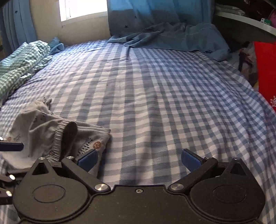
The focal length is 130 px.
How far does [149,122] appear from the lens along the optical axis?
29.7cm

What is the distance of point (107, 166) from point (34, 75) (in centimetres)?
74.8

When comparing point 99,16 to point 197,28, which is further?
point 99,16

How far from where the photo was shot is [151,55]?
2.097 feet

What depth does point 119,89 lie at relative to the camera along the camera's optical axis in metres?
0.404

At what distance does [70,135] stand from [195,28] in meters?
1.125

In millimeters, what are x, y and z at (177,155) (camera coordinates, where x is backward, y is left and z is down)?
(-231, -77, 83)

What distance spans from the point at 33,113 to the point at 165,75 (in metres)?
0.440

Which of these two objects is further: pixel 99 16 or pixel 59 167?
pixel 99 16

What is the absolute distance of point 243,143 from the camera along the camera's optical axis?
0.229 metres

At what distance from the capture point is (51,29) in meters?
0.865

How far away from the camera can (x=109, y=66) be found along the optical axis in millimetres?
542

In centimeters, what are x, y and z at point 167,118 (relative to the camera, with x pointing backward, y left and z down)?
(-30.7, -7.0, 1.5)

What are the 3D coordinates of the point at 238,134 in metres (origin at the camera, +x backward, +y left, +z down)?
(-0.256, -0.258, 0.054)

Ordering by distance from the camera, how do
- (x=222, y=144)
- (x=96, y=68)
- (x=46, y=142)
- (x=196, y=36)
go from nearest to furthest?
1. (x=46, y=142)
2. (x=222, y=144)
3. (x=96, y=68)
4. (x=196, y=36)

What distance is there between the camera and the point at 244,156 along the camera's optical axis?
0.663ft

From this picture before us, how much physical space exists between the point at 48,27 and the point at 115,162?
1409mm

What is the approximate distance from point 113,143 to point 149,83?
0.800 ft

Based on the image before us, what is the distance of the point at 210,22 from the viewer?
0.759 metres

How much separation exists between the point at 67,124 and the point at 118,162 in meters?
0.122

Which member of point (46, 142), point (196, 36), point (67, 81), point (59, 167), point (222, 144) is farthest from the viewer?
point (196, 36)

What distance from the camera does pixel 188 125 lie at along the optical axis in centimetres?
28.7

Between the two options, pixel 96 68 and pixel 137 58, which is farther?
pixel 137 58
